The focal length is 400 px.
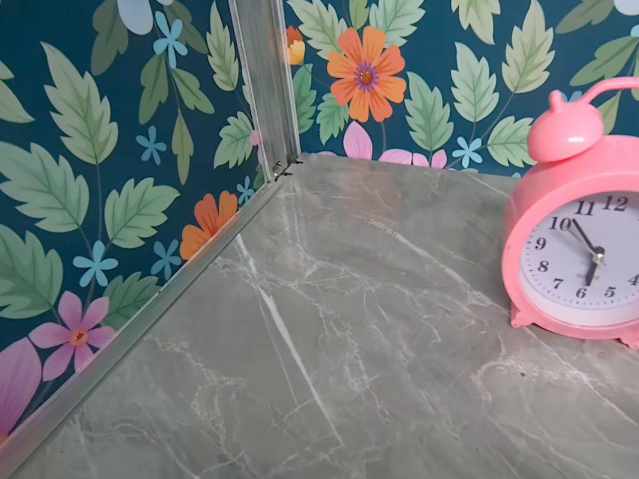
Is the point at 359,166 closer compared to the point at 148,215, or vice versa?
the point at 148,215

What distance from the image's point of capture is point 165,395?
0.792 ft

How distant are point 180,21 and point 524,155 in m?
0.335

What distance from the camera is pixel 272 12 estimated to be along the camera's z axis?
1.438 ft

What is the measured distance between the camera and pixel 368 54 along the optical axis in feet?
1.403

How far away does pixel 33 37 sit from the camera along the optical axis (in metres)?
0.285

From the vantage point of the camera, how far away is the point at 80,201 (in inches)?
12.52

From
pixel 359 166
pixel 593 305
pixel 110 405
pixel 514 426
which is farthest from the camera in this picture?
pixel 359 166

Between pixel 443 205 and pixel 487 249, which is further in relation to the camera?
pixel 443 205

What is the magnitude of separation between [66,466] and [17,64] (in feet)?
0.704

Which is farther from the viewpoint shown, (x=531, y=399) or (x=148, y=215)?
(x=148, y=215)

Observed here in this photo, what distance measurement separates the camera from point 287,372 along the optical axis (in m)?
0.240

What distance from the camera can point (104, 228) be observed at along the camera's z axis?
13.20 inches

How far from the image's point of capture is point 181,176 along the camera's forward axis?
0.400 m

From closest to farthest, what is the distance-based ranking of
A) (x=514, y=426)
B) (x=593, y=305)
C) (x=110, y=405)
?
(x=514, y=426), (x=593, y=305), (x=110, y=405)

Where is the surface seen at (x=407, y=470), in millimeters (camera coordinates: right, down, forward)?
(43, 105, 182)

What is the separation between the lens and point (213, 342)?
0.269 metres

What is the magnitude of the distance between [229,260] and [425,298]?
159 mm

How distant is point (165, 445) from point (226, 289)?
0.116 m

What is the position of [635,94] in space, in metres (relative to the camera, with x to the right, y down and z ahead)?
(0.286, -0.124, 0.335)

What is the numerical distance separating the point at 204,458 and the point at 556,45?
405 mm

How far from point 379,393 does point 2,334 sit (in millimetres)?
232

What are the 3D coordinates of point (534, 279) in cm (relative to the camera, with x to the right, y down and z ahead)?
(13.0, 2.3, 22.6)
